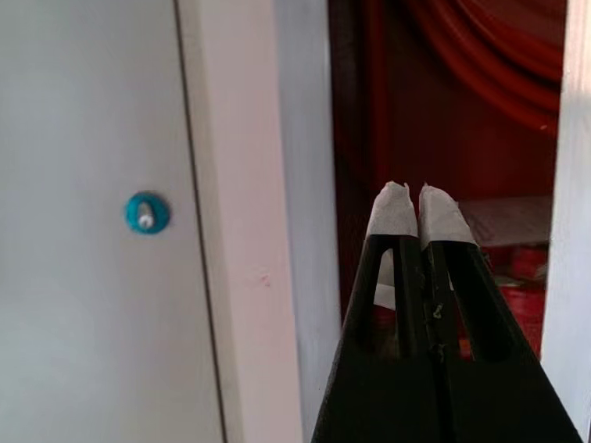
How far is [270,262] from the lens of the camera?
1.956ft

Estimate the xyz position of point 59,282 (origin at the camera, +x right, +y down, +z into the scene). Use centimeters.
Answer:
(-27.6, 7.3, 64.4)

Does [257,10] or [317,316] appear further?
[257,10]

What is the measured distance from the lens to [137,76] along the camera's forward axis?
593 millimetres

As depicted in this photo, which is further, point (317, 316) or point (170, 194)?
point (170, 194)

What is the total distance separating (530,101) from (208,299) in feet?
1.423

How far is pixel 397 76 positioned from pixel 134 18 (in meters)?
0.296

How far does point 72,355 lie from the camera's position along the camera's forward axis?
0.662m

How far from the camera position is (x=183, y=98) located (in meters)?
0.596

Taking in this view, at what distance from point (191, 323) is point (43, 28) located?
369 millimetres

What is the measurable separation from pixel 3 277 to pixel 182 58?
13.09 inches

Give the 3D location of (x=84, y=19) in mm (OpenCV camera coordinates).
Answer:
(-225, -218, 583)

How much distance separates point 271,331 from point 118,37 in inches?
14.68

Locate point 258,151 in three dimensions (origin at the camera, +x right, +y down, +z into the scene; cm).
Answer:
(-3.9, -7.7, 57.1)

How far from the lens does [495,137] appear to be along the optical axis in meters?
0.518

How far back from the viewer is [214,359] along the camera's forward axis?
0.658 m

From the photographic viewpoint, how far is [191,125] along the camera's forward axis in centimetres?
60.4

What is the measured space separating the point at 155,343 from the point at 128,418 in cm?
10.9

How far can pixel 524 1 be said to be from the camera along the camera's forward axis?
0.411m

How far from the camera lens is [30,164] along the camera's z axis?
61.6 cm

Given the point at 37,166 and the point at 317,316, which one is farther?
the point at 37,166
